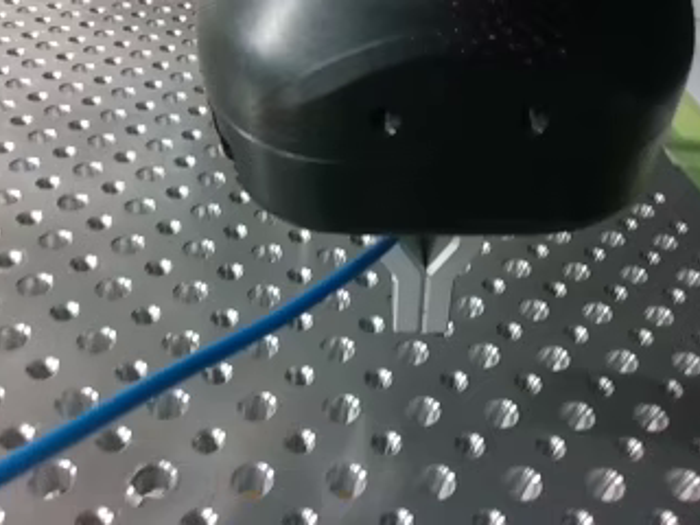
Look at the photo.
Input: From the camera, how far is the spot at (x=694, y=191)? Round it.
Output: 27 cm.
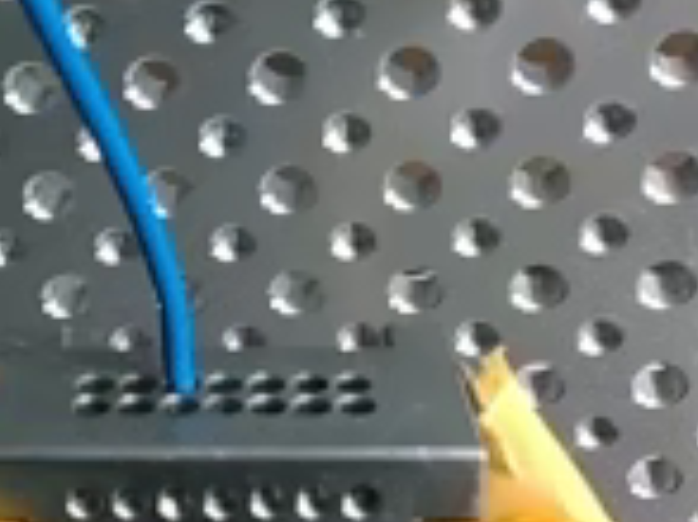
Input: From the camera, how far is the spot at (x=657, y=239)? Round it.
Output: 24 cm.
